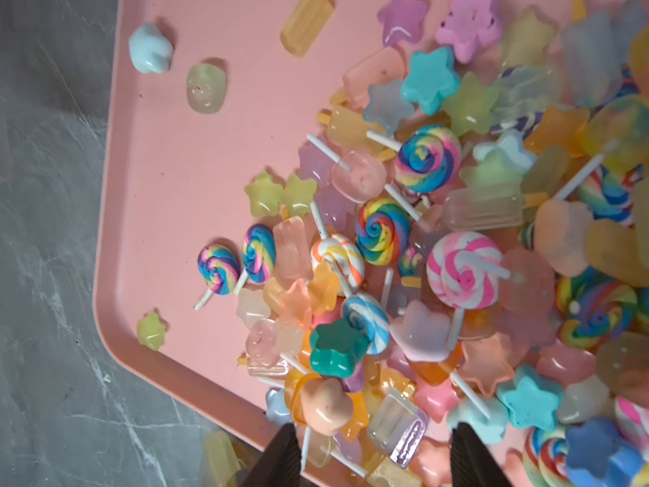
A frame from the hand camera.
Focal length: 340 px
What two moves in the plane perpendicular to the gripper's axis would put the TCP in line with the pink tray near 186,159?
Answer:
left 0.109 metres and up 0.045 metres
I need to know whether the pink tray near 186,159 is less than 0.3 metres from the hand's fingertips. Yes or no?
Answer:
yes
